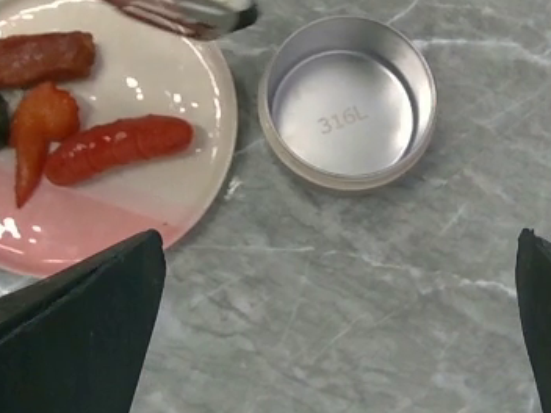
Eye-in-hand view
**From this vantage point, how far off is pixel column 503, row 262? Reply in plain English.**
The camera is separated from pixel column 503, row 262 by 419 millimetres.

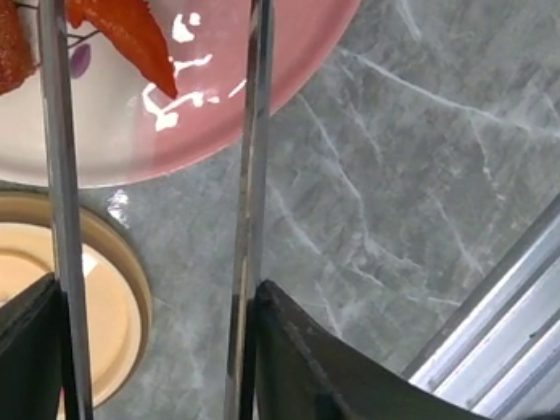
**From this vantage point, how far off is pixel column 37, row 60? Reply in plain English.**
The camera is separated from pixel column 37, row 60 by 208 millimetres.

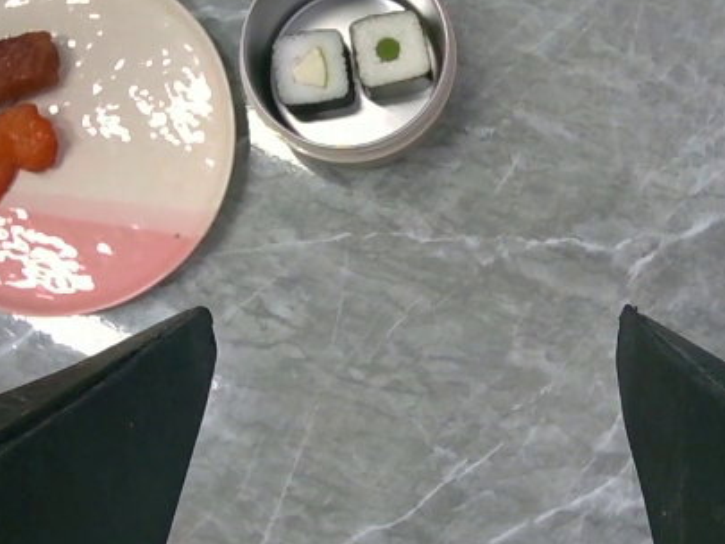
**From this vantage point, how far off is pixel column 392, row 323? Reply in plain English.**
The camera is separated from pixel column 392, row 323 by 415 millimetres.

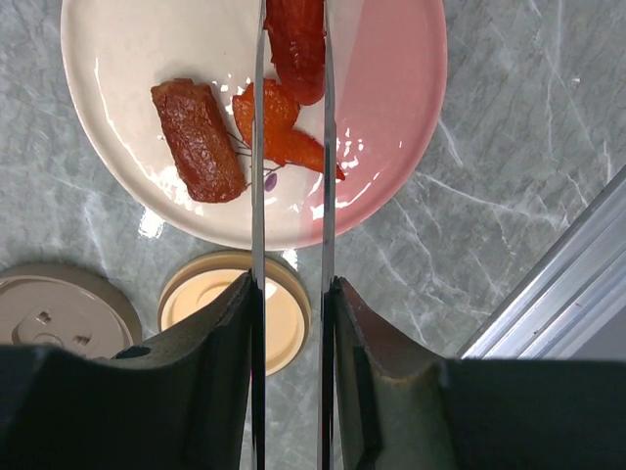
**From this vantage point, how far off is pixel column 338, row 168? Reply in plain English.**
The camera is separated from pixel column 338, row 168 by 242 millimetres.

